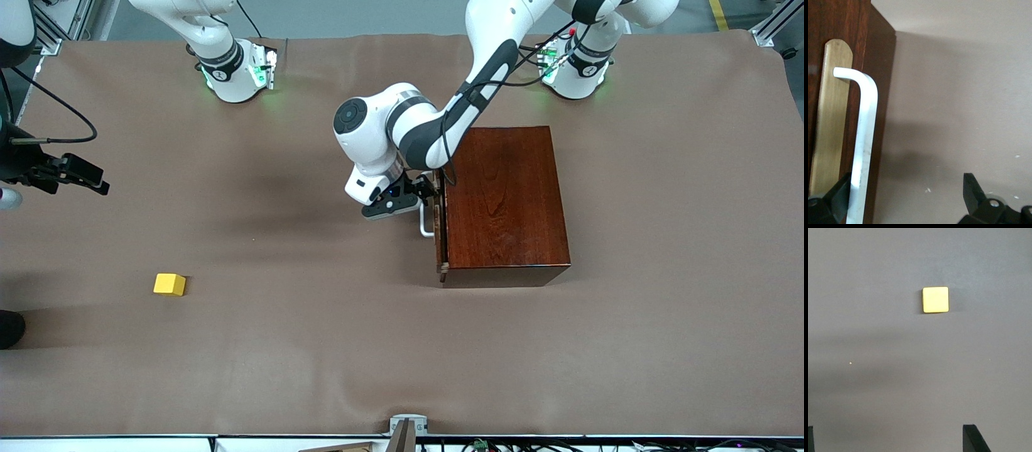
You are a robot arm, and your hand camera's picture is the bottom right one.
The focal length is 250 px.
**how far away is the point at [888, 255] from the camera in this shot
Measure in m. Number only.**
0.54

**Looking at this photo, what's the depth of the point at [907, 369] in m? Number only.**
0.58

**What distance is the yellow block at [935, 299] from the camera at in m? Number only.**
0.50

